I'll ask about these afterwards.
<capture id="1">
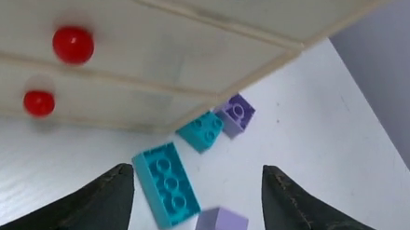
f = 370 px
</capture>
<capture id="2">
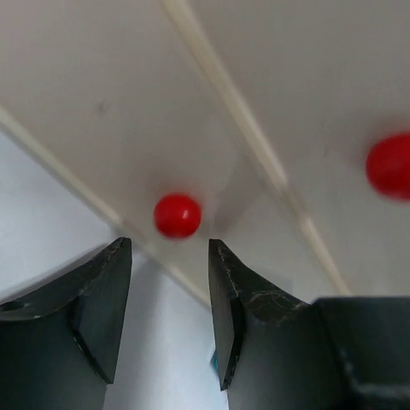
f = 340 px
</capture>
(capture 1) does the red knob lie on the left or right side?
Left.
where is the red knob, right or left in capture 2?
Right.
